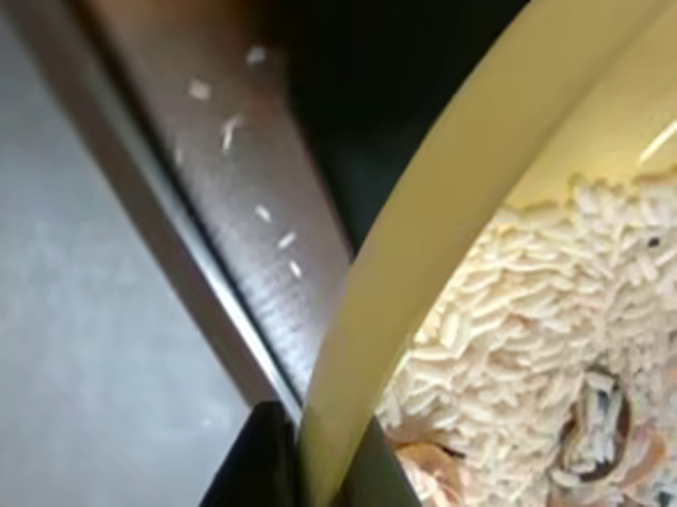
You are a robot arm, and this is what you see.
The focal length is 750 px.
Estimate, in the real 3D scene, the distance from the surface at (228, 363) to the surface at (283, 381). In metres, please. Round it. Around 0.02 metres
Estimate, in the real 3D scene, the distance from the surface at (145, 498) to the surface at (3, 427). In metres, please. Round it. Around 0.05 metres
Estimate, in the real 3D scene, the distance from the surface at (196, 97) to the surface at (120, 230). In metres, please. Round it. Around 0.04 metres
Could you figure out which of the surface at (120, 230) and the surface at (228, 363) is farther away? The surface at (228, 363)
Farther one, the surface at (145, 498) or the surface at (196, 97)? The surface at (145, 498)
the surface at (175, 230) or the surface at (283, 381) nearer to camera The surface at (175, 230)
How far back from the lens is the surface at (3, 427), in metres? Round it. Around 0.22 metres
